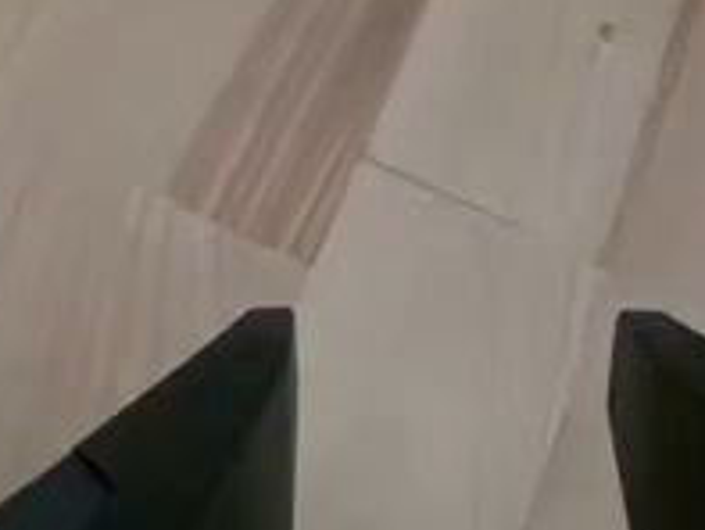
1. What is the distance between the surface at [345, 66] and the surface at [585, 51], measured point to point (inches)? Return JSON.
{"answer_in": 1.8}
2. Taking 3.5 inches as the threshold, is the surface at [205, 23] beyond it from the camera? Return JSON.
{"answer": true}
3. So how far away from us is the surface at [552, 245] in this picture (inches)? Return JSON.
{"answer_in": 8.0}
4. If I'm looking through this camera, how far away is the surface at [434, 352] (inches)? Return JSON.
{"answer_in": 7.7}
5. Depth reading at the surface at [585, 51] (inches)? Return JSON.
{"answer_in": 8.4}
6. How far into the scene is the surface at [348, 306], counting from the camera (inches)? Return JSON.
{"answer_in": 7.6}
